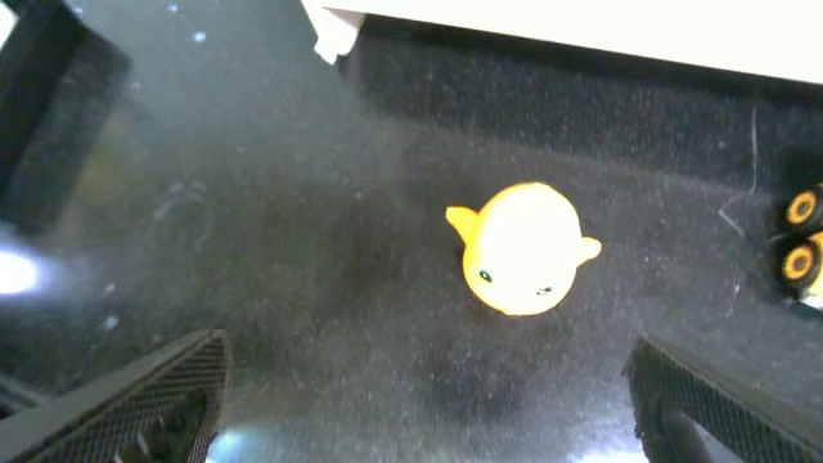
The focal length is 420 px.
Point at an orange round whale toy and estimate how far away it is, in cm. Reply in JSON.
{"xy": [522, 247], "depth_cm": 20.8}
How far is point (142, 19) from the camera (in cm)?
48.0
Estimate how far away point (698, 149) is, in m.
0.338
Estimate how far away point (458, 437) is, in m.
0.296
